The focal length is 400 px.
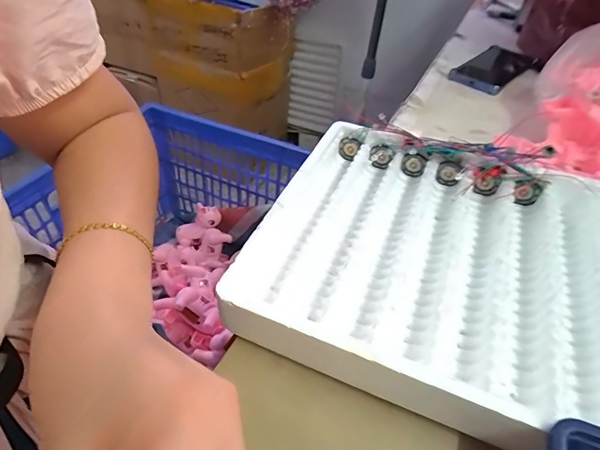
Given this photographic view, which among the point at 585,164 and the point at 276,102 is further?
the point at 276,102

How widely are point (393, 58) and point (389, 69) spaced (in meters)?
0.051

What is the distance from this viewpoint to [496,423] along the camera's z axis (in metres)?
0.212

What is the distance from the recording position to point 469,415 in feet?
0.709

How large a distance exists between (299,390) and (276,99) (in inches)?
50.99

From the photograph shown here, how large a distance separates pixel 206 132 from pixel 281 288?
872 millimetres

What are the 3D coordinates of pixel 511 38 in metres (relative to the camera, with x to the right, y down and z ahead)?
(0.432, -0.383, 0.837)

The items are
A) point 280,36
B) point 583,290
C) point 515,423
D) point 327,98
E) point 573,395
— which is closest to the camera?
point 515,423

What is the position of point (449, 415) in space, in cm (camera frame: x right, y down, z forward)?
(8.3, 10.6, 22.5)

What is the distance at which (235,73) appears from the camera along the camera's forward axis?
49.20 inches

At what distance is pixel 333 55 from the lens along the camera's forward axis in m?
1.488

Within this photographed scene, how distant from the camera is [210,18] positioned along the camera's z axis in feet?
3.946

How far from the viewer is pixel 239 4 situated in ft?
4.060

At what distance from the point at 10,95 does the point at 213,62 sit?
1.165 m

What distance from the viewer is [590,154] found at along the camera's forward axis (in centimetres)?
45.0

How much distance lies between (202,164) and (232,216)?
18.0 cm

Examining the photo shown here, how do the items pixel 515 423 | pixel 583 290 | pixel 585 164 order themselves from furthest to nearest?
pixel 585 164
pixel 583 290
pixel 515 423

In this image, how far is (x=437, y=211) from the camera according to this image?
36.6 centimetres

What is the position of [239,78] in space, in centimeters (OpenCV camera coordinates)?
(-19.1, -46.4, 124.7)

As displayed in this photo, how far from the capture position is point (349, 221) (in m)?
0.352

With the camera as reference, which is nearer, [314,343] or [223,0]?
[314,343]

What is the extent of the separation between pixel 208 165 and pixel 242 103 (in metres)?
0.317
